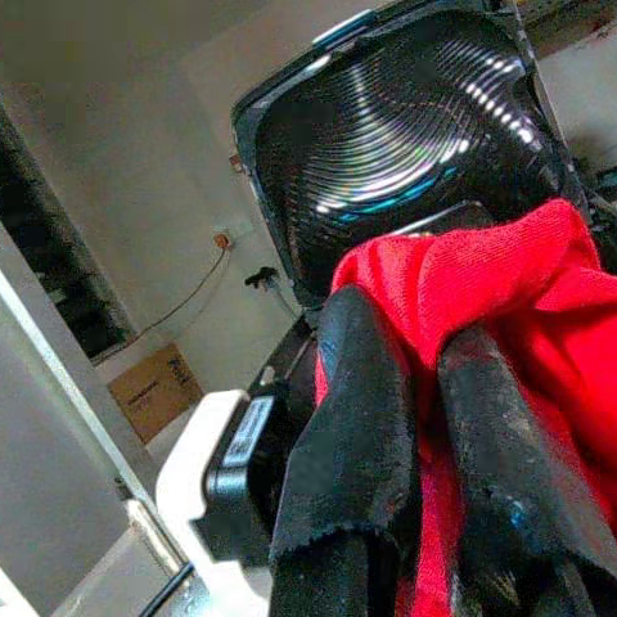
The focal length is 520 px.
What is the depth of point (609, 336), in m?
0.099
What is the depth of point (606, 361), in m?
0.099
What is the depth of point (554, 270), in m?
0.093
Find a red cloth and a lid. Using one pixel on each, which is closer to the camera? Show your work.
Red cloth: at (593, 346), depth: about 9.9 cm
Lid: at (406, 118), depth: about 76.1 cm
Depths: 9.9 < 76.1
Closer: red cloth
